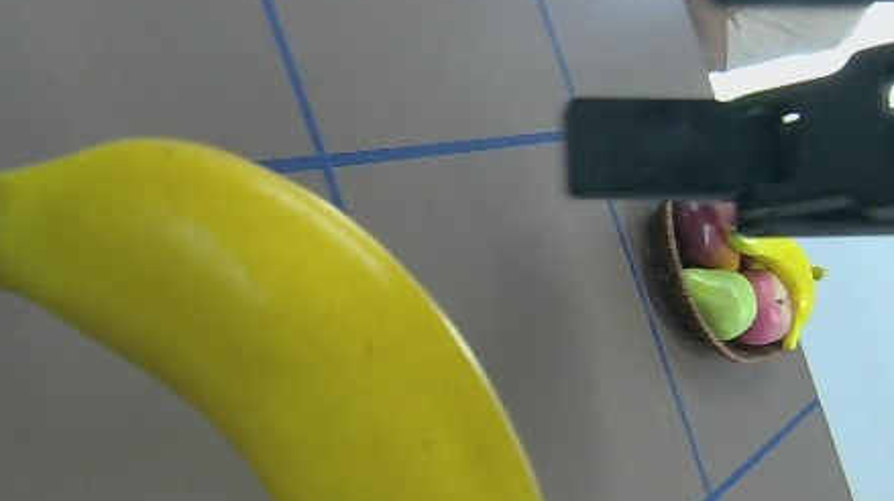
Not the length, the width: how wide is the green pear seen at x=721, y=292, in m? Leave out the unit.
0.061
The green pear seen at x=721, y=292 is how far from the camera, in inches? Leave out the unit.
38.4
